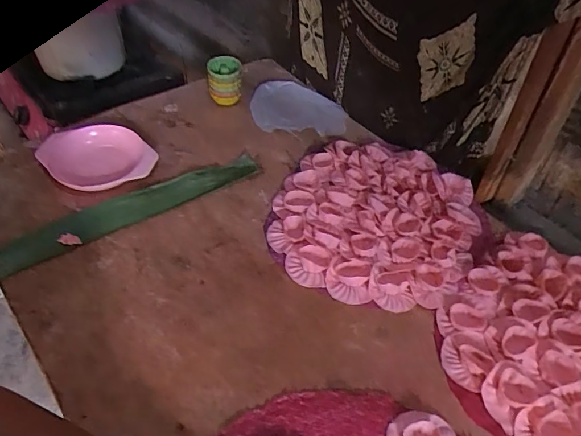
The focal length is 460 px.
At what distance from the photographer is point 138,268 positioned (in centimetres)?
63.9

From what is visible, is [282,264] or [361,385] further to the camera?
[282,264]

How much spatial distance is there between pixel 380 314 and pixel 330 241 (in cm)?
12.5

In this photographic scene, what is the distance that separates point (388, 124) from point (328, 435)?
58.0 cm

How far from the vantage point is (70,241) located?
649 millimetres

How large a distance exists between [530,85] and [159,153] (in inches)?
23.32

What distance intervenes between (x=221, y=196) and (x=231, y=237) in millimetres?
89

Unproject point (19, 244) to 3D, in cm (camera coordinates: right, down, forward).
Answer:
(-39.0, 3.8, 66.0)

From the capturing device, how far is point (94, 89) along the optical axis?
1.00m

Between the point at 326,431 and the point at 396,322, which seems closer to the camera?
the point at 326,431

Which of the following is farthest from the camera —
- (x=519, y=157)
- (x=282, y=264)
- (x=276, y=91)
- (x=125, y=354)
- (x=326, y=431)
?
(x=276, y=91)

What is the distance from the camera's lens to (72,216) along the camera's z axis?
682mm

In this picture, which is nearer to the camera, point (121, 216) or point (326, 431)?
point (326, 431)

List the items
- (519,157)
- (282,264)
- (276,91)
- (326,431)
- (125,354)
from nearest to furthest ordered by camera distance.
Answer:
1. (326,431)
2. (125,354)
3. (282,264)
4. (519,157)
5. (276,91)

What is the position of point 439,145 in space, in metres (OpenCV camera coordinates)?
(0.256, -0.124, 0.790)

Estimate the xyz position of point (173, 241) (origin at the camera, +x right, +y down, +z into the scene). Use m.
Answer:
(-0.170, 0.034, 0.669)

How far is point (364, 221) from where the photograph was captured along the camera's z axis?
692 mm

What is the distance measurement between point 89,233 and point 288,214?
295 mm

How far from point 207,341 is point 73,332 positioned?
0.17m

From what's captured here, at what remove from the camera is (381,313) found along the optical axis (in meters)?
0.61

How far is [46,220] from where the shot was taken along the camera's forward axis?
678mm

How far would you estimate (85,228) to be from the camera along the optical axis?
0.67 meters

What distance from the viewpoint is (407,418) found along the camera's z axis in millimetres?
513
